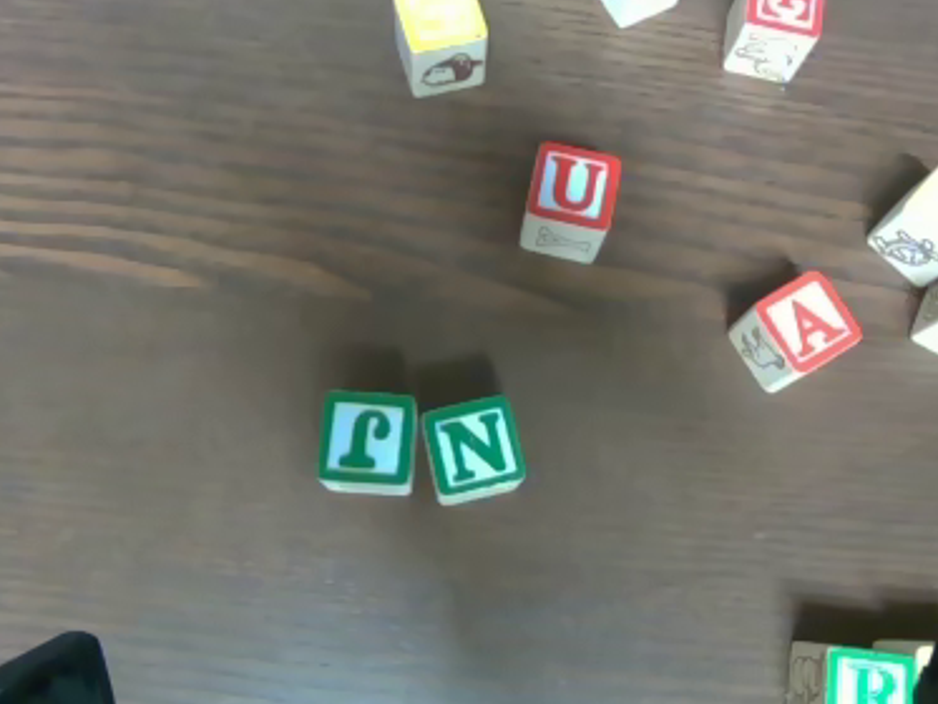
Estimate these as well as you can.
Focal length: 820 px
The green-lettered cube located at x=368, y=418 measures 2.9 cm across.
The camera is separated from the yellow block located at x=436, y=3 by 30.3 cm.
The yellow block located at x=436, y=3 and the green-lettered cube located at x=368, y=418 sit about 15.9 cm from each other.
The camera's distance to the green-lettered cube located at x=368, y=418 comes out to 26.8 cm.
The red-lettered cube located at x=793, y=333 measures 3.8 cm across.
